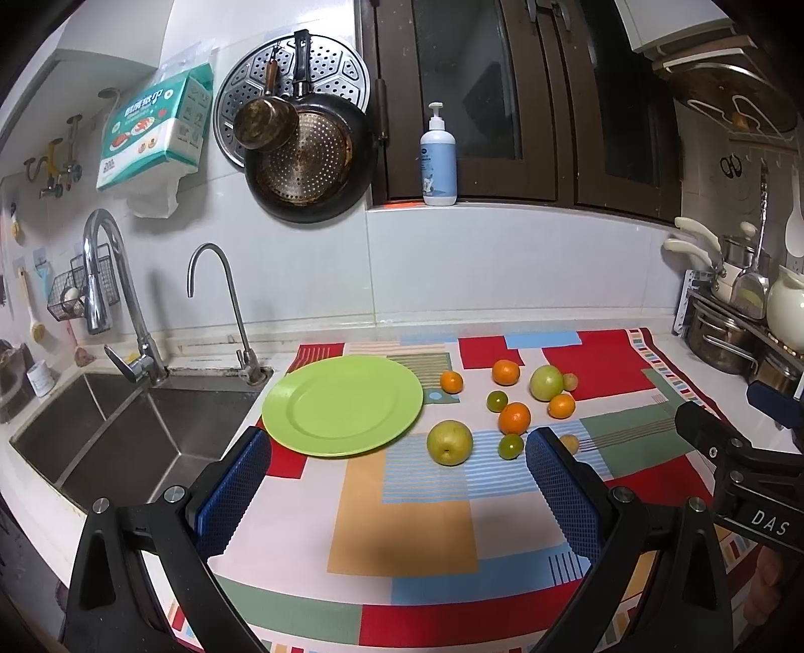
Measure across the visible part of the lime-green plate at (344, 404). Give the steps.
True size ≈ 21.7 cm
Opposite edges: (262, 420), (422, 392)
Size in pixels = √((422 − 262)² + (420 − 392)²) = 162 px
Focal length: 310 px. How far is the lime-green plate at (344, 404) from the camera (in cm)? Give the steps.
Distance = focal length × true size ÷ size in pixels = 310 × 21.7 ÷ 162 = 41.5 cm
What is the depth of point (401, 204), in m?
0.504
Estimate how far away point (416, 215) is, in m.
0.482
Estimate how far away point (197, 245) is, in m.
0.501
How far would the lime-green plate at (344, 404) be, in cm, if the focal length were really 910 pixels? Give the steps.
Distance = focal length × true size ÷ size in pixels = 910 × 21.7 ÷ 162 = 121.9 cm
